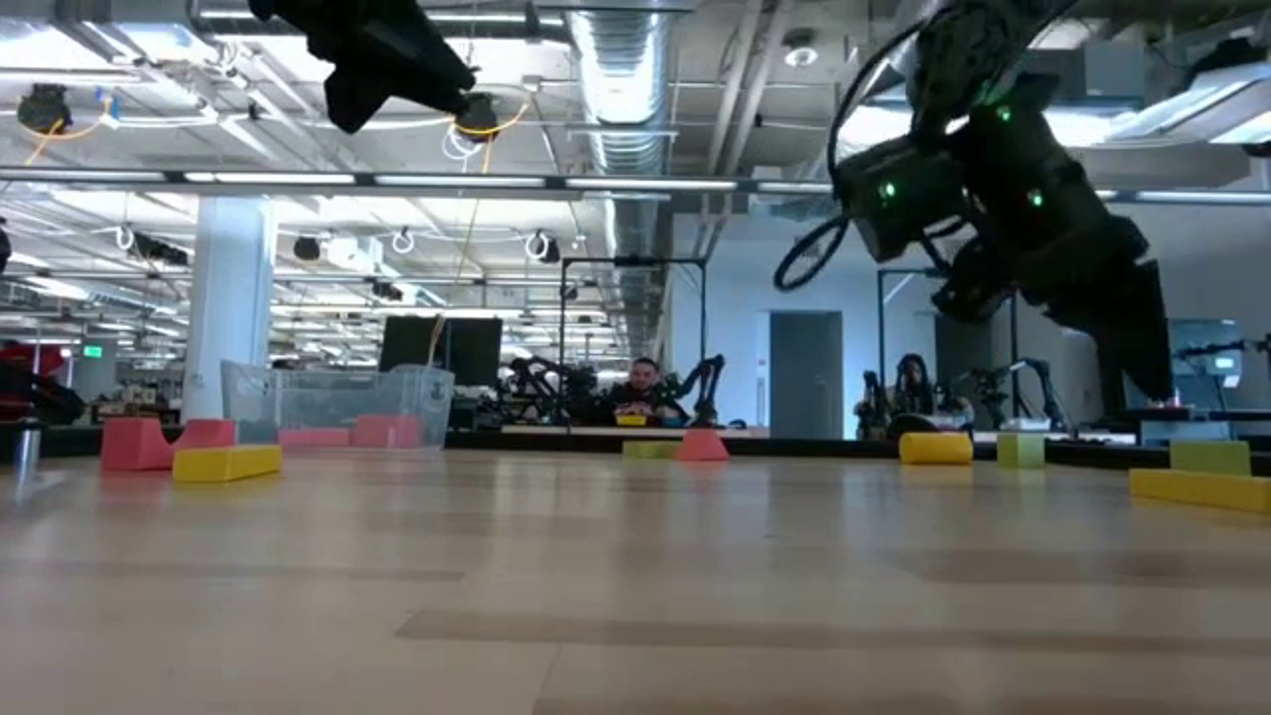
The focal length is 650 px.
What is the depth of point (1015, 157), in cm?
40.7
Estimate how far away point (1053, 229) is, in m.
0.396
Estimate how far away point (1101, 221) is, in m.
0.331
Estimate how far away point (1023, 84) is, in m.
0.422
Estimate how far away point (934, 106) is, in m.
0.414
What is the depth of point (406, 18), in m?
0.415
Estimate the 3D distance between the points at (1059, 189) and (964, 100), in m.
0.092
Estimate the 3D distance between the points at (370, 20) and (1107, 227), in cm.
43.0
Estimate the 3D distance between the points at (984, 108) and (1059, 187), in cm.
7.1
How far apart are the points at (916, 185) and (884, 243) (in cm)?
4.1
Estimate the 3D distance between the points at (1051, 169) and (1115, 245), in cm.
9.6
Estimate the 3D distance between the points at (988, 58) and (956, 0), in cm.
4.6
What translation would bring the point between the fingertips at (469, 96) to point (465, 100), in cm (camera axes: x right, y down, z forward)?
-0.6, -0.2, 1.1
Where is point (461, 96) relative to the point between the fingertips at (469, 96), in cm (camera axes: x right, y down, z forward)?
-0.8, -0.4, 1.0
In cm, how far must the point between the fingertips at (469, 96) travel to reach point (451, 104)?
1.6
